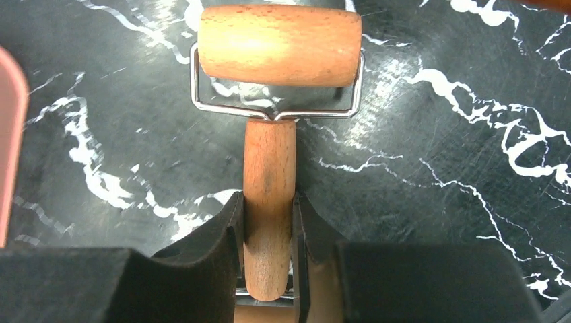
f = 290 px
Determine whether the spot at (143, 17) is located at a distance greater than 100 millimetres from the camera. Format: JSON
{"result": true}
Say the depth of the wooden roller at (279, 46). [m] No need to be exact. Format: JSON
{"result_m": 0.10}
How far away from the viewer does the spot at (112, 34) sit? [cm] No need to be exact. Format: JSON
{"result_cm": 14}
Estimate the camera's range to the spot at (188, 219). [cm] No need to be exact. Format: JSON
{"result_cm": 17}
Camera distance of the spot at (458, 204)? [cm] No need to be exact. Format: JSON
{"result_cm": 15}
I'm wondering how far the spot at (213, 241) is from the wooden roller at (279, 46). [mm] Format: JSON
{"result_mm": 69}
